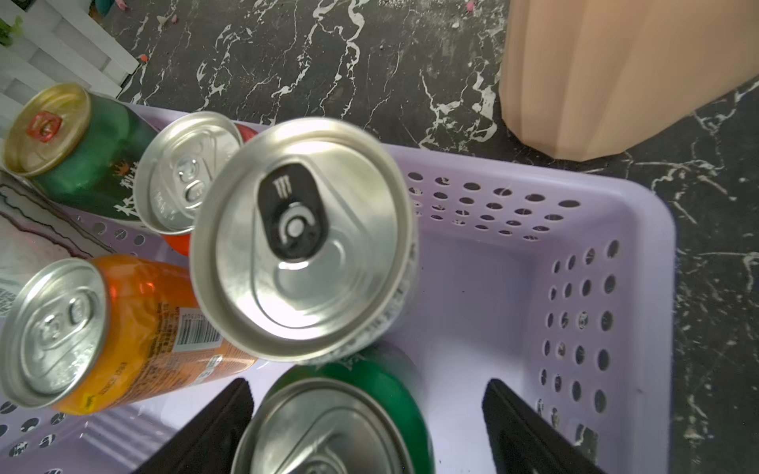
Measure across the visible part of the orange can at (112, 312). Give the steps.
Actual span ≈ 6.2 cm
Opposite edges: (98, 258), (135, 400)
Span in pixels = √((135 − 98)² + (400 − 258)²) = 147 px
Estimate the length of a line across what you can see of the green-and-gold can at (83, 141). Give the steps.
Actual span ≈ 6.0 cm
Opposite edges: (64, 204), (98, 96)
Span in pixels = √((98 − 64)² + (204 − 96)²) = 113 px
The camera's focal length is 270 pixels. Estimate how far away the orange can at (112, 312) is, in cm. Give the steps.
Distance = focal length × actual span ÷ span in pixels = 270 × 6.2 ÷ 147 = 11.4 cm
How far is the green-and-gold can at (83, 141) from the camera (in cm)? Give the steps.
Distance = focal length × actual span ÷ span in pixels = 270 × 6.0 ÷ 113 = 14.3 cm
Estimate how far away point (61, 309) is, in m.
0.112
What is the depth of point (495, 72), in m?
0.232
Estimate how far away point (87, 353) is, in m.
0.103
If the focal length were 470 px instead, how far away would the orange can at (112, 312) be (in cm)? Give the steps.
Distance = focal length × actual span ÷ span in pixels = 470 × 6.2 ÷ 147 = 19.8 cm
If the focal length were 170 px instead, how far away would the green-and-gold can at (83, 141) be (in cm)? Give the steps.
Distance = focal length × actual span ÷ span in pixels = 170 × 6.0 ÷ 113 = 9.0 cm
